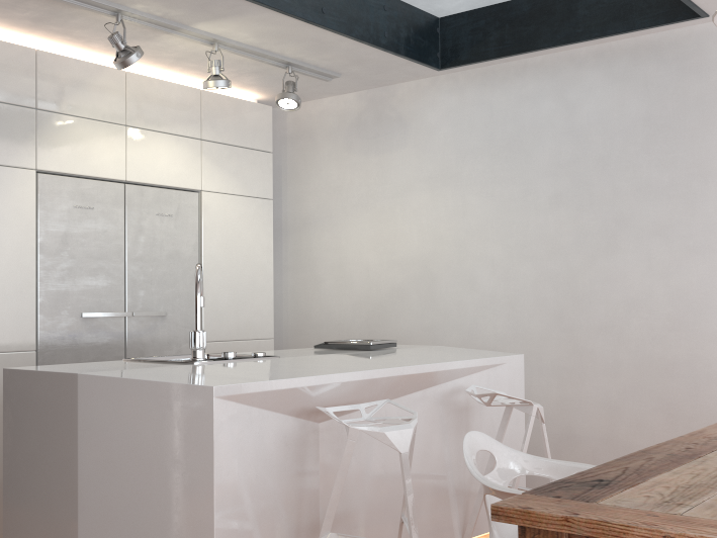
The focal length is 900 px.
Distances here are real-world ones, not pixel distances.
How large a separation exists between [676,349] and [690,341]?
0.08m

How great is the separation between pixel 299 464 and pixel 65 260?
2.04m

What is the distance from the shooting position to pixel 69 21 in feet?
14.1

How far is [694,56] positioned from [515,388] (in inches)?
74.2

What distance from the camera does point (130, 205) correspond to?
498 cm

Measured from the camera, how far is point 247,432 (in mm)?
2983

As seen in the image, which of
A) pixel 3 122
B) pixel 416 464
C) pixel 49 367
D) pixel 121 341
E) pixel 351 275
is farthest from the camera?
pixel 351 275

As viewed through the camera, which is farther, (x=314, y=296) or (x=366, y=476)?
(x=314, y=296)

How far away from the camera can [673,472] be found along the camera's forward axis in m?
2.08

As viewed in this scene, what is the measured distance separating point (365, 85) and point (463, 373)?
2.31 metres

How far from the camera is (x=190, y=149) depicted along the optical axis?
5340 mm

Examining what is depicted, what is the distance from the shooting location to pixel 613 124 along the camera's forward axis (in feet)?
15.7

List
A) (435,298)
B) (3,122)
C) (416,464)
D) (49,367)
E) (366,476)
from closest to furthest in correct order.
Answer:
(49,367)
(366,476)
(416,464)
(3,122)
(435,298)

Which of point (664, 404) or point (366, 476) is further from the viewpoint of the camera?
point (664, 404)

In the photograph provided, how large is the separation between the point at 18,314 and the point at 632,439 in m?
3.18

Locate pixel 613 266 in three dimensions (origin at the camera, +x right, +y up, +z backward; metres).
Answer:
(1.34, 0.01, -4.76)

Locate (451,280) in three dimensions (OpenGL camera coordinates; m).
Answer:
(0.55, -0.07, -5.36)

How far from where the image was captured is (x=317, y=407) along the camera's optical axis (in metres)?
3.19

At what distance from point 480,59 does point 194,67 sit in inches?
64.5

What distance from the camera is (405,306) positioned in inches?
219

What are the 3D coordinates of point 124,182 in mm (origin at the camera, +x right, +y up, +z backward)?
(-1309, 484, -4993)

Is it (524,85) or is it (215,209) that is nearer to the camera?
(524,85)

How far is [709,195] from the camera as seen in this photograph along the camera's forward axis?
14.7 feet
